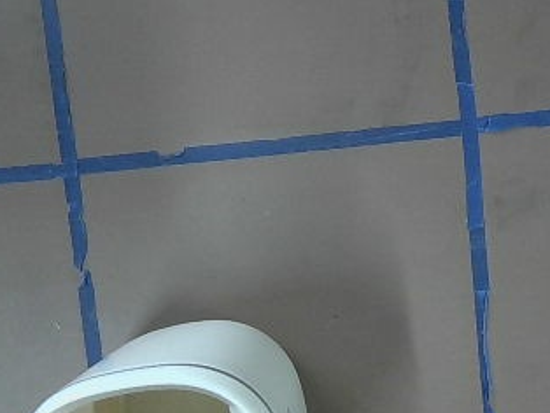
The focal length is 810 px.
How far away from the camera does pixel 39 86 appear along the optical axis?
0.506m

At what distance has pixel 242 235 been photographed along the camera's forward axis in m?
0.501

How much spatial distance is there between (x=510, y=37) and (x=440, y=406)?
0.756 ft

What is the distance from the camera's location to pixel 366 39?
0.478 metres

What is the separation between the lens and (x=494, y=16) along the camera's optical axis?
46.6cm

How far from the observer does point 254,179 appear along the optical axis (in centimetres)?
49.6

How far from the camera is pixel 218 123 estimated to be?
0.495 meters

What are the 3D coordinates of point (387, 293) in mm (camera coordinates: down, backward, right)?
(53, -493, 69)

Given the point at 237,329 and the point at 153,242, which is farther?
the point at 153,242

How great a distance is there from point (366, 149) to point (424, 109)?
0.139ft

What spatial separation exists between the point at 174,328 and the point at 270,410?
0.118 metres

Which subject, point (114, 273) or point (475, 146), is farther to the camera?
point (114, 273)

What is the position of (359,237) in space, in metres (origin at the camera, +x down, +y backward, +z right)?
(0.019, -0.492, 0.052)

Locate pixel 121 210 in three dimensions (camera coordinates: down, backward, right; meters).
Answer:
(0.003, -0.509, -0.092)

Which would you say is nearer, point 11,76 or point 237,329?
point 237,329

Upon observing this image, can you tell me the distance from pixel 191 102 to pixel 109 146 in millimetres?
57

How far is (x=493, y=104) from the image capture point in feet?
1.549

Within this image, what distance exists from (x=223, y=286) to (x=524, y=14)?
0.803 ft

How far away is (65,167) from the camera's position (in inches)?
20.09

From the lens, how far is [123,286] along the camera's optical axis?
1.687ft

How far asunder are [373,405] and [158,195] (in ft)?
0.608
